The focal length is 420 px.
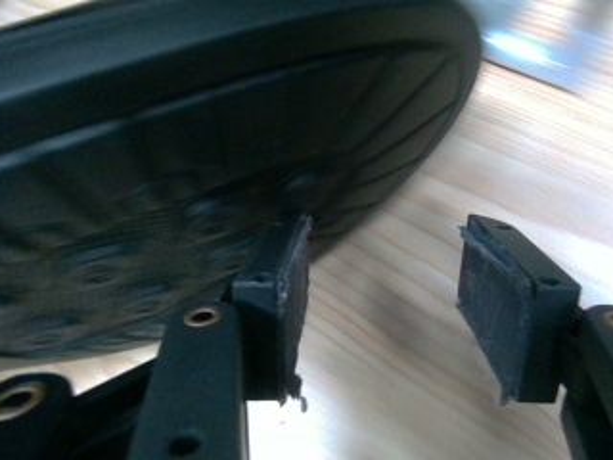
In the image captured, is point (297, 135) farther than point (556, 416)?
No

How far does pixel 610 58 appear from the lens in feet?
0.473

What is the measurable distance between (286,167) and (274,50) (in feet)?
0.105

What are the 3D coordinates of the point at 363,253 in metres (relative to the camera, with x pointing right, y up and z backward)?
(0.019, -0.008, -0.141)

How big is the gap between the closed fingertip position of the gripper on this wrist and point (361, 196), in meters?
0.022

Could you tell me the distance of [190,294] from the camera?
0.381ft

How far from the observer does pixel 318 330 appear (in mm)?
136

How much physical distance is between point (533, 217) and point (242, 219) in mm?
99

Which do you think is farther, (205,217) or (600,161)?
(600,161)

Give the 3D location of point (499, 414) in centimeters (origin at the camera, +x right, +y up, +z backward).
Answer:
(5.6, -5.4, -11.6)

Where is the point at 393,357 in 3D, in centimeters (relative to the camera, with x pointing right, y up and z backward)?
(2.7, -4.0, -12.8)

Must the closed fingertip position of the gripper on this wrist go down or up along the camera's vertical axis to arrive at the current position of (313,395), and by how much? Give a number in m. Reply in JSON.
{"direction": "down", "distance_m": 0.043}

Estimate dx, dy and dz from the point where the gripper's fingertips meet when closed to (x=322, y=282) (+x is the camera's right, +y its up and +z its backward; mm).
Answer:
(-13, -9, -29)

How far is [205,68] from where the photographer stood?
6.5 cm

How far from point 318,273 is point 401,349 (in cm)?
3.7

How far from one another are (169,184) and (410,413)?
0.094 meters

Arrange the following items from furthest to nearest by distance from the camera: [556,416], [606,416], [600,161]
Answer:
[600,161] → [556,416] → [606,416]

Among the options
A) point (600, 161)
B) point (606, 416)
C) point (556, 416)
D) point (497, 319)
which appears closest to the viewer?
point (606, 416)

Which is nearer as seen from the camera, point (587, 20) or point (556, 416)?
point (556, 416)

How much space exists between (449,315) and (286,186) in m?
0.073

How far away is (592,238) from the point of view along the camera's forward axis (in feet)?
0.413

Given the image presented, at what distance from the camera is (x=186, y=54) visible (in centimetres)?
6.3

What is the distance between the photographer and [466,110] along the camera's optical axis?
0.150 meters

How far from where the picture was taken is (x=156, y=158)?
0.075 meters

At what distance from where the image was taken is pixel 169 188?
8.4 centimetres

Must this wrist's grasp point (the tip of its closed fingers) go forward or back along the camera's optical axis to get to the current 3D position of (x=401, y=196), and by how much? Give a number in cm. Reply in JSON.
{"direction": "forward", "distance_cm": 3.3}

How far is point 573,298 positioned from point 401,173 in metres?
0.075
